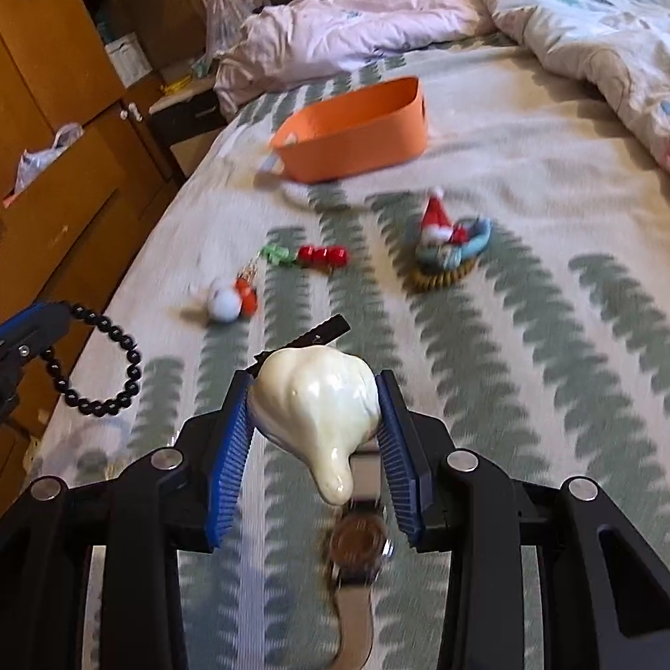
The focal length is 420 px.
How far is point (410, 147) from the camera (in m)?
0.458
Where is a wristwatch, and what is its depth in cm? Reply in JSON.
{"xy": [358, 548], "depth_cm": 19.2}
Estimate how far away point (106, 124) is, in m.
1.373
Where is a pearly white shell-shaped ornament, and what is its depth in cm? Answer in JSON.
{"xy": [313, 400], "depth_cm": 9.4}
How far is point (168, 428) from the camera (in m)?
0.306
